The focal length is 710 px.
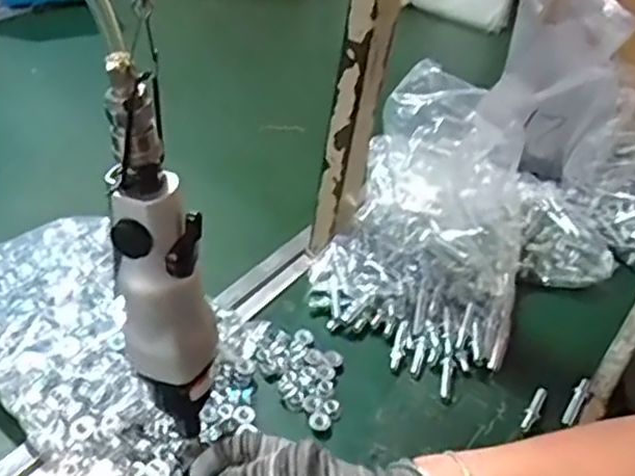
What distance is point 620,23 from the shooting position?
758 millimetres

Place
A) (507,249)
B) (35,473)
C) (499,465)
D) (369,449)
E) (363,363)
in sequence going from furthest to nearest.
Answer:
(507,249) > (363,363) > (369,449) > (35,473) > (499,465)

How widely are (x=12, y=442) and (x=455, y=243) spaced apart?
0.422m

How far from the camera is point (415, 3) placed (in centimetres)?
134.0

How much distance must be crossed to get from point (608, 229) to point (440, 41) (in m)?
0.655

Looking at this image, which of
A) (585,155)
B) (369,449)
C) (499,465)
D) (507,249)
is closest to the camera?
(499,465)

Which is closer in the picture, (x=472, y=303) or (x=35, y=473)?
(x=35, y=473)

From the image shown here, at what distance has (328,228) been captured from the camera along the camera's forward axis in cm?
67.3

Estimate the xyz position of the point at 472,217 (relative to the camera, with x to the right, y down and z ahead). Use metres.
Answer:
(0.157, -0.021, 0.722)

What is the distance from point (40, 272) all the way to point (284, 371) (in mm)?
223

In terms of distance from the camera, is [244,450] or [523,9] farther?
[523,9]

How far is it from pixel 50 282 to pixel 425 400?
329mm

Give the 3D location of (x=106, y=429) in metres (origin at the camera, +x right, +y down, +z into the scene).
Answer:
(-0.149, 0.135, 0.496)

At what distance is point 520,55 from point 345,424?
0.521 m

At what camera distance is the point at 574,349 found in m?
0.673

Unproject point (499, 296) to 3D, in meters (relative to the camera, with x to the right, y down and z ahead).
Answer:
(0.167, 0.054, 0.655)

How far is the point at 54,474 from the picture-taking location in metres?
0.483

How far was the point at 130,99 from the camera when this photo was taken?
33.1cm

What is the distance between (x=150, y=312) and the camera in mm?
394

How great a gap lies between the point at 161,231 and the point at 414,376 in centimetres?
32.0

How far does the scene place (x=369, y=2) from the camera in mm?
532

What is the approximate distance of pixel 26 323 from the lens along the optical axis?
551mm

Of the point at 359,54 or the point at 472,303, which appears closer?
the point at 359,54
